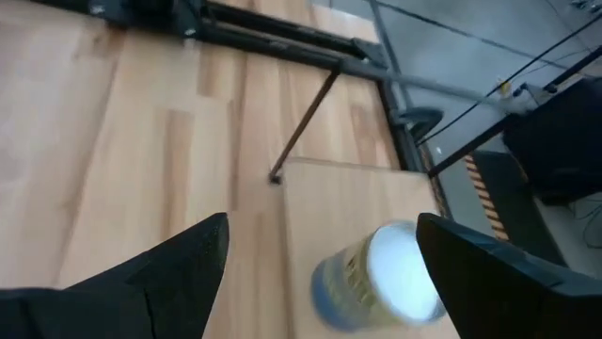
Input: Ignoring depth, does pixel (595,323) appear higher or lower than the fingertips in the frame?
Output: Lower.
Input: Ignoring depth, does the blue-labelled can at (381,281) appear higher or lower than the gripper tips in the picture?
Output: Lower.
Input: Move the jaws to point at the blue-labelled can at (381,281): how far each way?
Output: Right 4.1 cm, down 7.4 cm.
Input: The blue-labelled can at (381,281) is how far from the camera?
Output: 18.8 cm.
